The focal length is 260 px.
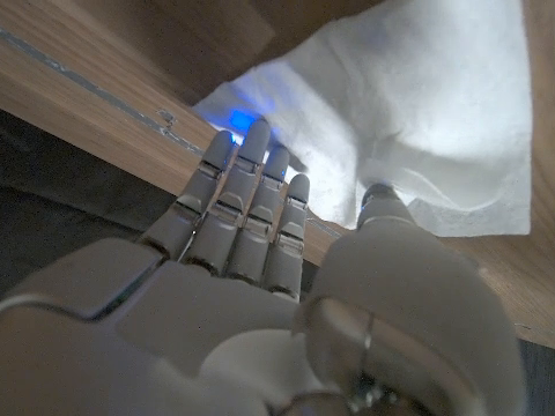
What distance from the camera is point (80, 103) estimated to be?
221 mm

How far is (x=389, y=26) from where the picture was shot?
0.08 meters

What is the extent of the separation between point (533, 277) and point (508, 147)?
18.4 centimetres

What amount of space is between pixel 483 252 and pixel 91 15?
0.29 meters

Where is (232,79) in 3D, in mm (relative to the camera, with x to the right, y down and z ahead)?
(-22, -59, 128)

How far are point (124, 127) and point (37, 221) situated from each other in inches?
10.40

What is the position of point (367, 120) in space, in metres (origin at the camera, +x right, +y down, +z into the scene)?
(0.036, -0.033, 0.110)

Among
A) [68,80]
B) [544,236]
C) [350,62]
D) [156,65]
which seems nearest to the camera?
[350,62]

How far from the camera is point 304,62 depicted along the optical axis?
104 millimetres

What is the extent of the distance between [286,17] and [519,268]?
252mm

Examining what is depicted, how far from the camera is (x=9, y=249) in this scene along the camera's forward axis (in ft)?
1.13

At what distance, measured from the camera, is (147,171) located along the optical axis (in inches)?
14.27

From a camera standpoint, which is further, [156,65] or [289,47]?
[156,65]

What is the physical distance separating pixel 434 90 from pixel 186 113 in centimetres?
14.2

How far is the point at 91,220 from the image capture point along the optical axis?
1.313 feet

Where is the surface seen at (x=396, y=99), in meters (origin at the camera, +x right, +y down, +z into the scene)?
(0.044, -0.038, 0.102)

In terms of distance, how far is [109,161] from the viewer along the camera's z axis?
1.278 feet

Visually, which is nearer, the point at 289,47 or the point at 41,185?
the point at 289,47

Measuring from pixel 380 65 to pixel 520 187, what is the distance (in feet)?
0.30

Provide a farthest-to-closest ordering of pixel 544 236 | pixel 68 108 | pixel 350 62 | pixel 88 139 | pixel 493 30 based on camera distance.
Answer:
pixel 88 139 → pixel 68 108 → pixel 544 236 → pixel 350 62 → pixel 493 30

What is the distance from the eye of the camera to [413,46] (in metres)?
0.09

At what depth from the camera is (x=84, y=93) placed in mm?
200

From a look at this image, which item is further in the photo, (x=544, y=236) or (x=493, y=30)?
(x=544, y=236)
